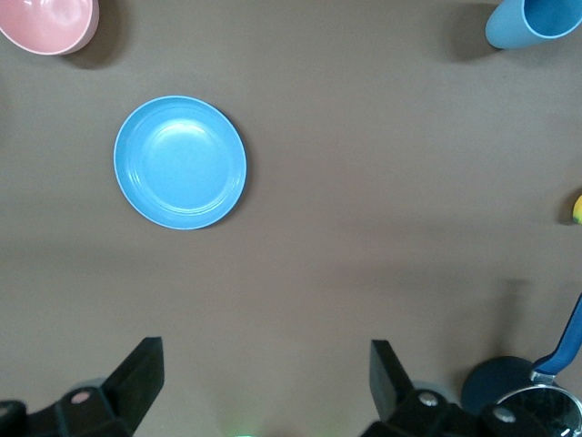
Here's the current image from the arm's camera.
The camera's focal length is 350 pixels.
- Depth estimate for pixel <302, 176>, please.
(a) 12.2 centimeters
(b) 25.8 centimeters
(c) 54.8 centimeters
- (c)
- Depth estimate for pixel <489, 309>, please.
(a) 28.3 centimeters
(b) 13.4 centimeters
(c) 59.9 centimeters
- (c)
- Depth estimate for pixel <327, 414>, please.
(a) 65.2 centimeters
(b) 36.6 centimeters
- (a)
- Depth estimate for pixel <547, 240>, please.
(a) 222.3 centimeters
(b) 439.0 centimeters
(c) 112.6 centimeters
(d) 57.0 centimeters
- (d)
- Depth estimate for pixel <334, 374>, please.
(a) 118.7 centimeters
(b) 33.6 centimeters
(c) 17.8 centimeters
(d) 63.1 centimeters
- (d)
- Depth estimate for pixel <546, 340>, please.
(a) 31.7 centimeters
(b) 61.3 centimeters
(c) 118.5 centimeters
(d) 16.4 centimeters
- (b)
